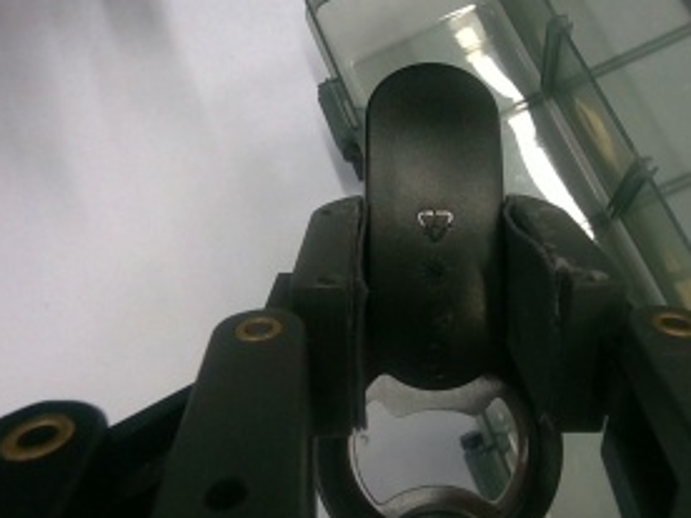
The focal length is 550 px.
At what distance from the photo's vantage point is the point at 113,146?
0.234 m

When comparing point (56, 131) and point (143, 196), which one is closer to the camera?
point (143, 196)

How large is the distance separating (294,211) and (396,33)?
8.0 centimetres

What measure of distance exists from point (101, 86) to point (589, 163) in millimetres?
203

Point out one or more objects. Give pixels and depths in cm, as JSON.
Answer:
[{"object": "black-handled bottle opener", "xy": [431, 168], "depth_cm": 9.2}]

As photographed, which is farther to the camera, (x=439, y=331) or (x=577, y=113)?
(x=577, y=113)

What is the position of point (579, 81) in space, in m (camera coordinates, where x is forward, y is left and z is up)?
(0.158, -0.071, 0.054)

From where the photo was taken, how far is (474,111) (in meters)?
0.094

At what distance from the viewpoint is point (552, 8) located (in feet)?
0.513

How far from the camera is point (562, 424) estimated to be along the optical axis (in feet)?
0.240

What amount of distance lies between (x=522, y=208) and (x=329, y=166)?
0.399 ft

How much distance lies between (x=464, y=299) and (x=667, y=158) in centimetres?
12.7

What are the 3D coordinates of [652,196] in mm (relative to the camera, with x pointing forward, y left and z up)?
(154, -92, 19)

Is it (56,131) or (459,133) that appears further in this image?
(56,131)

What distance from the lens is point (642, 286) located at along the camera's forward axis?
6.41 inches

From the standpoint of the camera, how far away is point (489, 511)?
8.8cm

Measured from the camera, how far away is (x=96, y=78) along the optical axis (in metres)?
0.246

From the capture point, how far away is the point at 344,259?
8.0 cm
